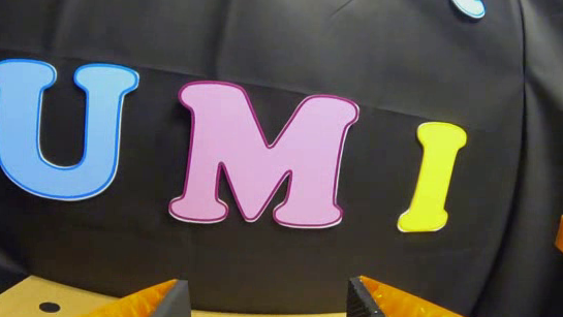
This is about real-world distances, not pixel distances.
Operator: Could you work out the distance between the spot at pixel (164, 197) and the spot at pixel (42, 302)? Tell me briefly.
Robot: Estimated: 43.9 centimetres.
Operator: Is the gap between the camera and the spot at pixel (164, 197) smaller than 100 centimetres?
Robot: Yes.
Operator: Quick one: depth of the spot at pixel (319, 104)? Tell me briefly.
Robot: 63.9 centimetres from the camera.
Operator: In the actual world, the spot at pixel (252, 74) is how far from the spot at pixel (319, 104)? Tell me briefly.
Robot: Estimated: 14.8 centimetres.
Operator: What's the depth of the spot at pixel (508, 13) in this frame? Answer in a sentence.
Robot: I'd say 72.6 centimetres.
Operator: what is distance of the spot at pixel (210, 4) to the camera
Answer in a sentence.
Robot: It's 56.9 centimetres away.
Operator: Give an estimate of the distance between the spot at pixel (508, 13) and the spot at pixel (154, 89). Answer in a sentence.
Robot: The distance is about 99.5 centimetres.
